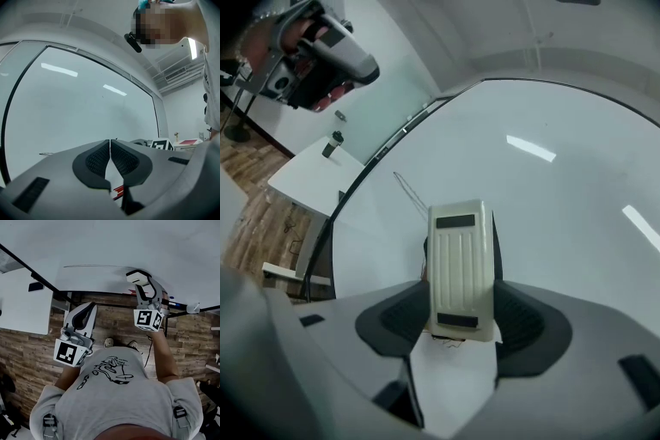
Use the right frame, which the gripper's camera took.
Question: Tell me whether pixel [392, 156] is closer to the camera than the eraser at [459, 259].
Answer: No

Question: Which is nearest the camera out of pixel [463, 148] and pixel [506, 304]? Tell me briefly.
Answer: Pixel [506, 304].

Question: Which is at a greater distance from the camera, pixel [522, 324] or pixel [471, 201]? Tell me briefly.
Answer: Pixel [471, 201] lies farther out.

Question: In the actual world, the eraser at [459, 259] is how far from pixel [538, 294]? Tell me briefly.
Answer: That's roughly 5.6 centimeters.

